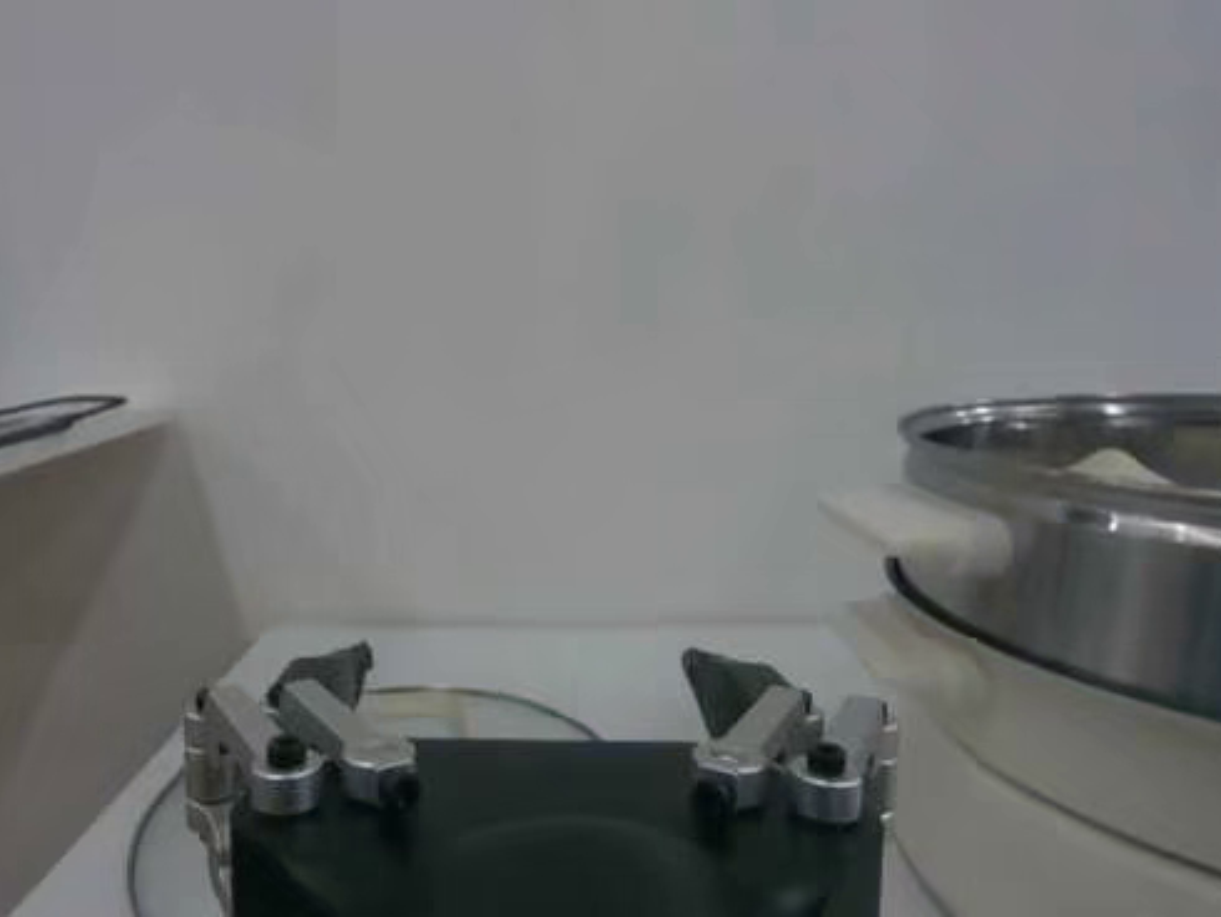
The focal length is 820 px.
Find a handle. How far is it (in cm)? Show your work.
Pixel: (933, 534)
Edge pixels: (824, 498), (1011, 558)
Size in the image = sqrt((1011 - 824)^2 + (558 - 498)^2) = 196 px
Real size: about 8.0 cm
Depth = focal length * real size / size in the image = 820 * 8.0 / 196 = 33.5 cm
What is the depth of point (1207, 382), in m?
0.649
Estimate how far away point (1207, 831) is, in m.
0.264
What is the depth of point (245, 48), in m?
0.667
